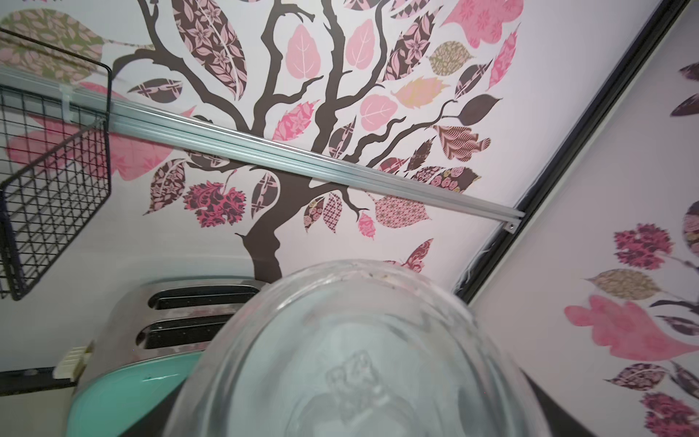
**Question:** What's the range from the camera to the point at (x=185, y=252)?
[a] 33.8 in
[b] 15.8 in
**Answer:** [b] 15.8 in

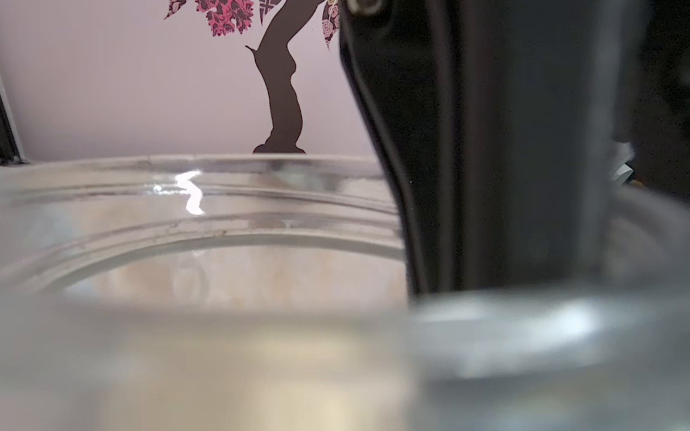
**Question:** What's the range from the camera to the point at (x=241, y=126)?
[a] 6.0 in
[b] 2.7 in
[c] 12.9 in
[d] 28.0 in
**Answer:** [d] 28.0 in

